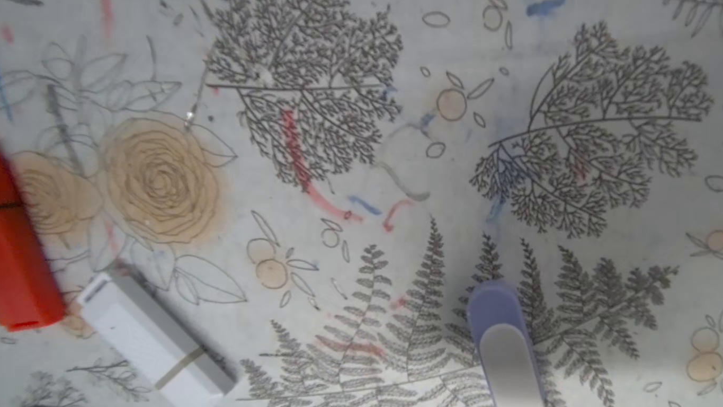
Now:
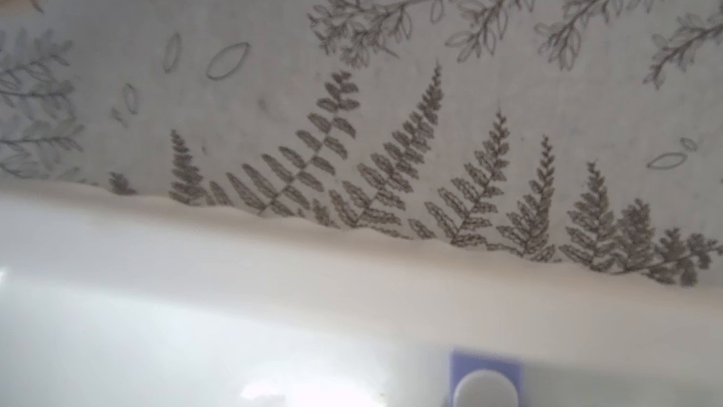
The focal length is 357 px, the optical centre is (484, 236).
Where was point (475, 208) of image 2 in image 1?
out of view
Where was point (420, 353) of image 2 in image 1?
out of view
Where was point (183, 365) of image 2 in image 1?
out of view
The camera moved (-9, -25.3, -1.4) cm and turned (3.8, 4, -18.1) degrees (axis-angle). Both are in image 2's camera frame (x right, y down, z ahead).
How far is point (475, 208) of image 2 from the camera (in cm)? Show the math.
Same point in image 1: out of view, so can't triangulate
Depth ≈ 9.0 cm
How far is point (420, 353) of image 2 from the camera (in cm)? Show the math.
Same point in image 1: out of view, so can't triangulate
Depth ≈ 9.2 cm
